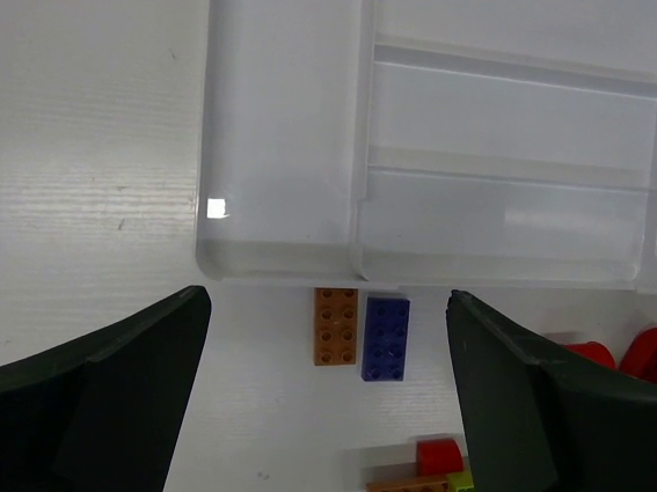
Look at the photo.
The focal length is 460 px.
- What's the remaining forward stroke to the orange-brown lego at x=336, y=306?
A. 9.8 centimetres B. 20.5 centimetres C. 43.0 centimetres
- A.
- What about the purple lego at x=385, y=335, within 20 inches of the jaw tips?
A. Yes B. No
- A.
